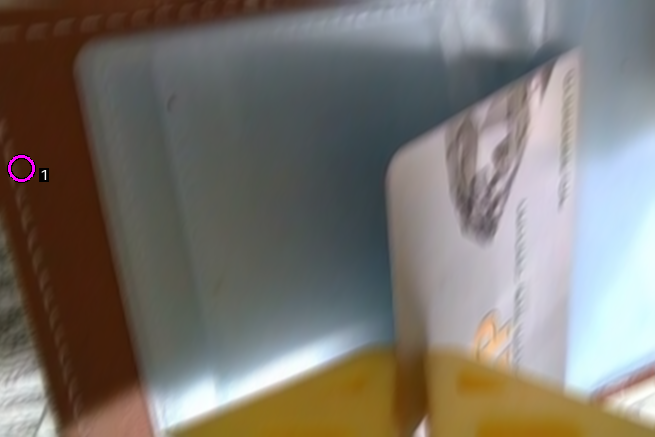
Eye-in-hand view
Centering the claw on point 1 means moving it 5.3 cm left and 2.9 cm up.
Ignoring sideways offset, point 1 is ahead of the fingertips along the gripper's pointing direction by 0.9 cm.
